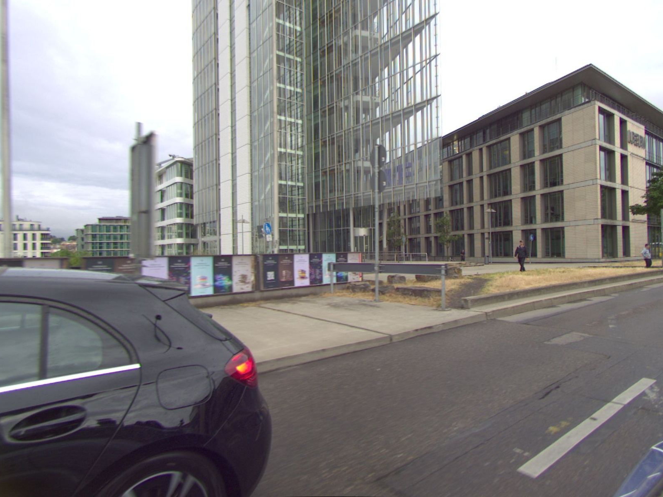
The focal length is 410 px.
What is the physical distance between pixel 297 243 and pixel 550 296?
39.3 metres

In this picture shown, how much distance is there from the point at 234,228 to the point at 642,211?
4679 cm

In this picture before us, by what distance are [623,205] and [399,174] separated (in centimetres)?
2293

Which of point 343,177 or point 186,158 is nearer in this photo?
point 343,177

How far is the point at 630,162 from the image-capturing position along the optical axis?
43419mm

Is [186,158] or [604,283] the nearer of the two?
[604,283]

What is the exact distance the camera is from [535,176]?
50214mm

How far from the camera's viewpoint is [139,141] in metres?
5.66

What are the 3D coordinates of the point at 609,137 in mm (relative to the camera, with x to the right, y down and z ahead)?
(27590, -10559, 40482)

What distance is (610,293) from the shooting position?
1285 cm

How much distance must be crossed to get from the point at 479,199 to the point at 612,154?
1637 cm

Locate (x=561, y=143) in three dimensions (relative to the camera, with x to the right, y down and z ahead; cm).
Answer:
(2402, -1058, 4265)

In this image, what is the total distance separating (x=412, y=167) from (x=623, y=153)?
21.7 m

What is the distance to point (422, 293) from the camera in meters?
10.3

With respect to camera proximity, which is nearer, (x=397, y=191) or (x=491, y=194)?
(x=397, y=191)

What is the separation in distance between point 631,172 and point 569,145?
331 inches

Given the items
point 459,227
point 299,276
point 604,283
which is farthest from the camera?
point 459,227

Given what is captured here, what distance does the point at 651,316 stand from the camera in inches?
338

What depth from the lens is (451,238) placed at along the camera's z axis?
5412 centimetres

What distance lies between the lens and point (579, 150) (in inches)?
1583

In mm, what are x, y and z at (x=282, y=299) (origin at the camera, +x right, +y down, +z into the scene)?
(-1254, 1253, 10556)

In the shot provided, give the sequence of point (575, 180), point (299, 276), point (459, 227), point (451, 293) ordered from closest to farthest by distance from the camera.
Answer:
1. point (451, 293)
2. point (299, 276)
3. point (575, 180)
4. point (459, 227)

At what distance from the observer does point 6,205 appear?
721 cm
